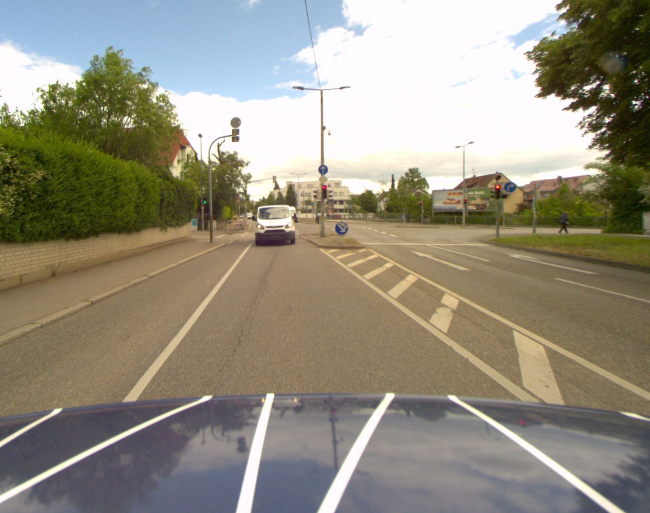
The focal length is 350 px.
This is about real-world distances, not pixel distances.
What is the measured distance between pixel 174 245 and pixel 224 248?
251cm

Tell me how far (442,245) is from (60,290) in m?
13.7

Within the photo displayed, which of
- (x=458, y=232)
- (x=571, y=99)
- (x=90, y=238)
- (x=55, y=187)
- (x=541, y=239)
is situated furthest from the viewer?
(x=458, y=232)

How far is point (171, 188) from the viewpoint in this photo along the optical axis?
15.1 m

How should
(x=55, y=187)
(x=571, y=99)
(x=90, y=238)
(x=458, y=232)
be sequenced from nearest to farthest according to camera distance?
(x=55, y=187) → (x=90, y=238) → (x=571, y=99) → (x=458, y=232)

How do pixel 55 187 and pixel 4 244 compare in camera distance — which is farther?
pixel 55 187

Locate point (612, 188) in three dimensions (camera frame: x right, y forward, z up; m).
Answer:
(15.75, 22.37, 3.95)

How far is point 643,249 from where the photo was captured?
1341 cm

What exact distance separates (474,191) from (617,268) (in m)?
36.9

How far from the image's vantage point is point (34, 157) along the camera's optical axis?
643 centimetres

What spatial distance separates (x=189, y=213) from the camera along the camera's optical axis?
1860 centimetres

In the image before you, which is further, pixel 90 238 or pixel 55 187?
pixel 90 238

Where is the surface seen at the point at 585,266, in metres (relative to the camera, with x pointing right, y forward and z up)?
(7.12, 11.33, -0.18)

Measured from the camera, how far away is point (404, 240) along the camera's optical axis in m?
18.6

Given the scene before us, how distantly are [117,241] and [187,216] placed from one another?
7.85 meters

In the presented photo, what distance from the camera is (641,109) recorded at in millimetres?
11460

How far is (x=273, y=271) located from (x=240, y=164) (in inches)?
947

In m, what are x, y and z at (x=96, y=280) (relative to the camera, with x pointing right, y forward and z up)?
(-5.70, 8.13, -0.63)

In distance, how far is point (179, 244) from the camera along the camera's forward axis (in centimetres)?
1741

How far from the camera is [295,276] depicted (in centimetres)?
843

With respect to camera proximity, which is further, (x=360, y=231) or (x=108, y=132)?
(x=360, y=231)

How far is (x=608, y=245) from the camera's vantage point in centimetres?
1517

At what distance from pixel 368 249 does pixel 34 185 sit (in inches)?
423
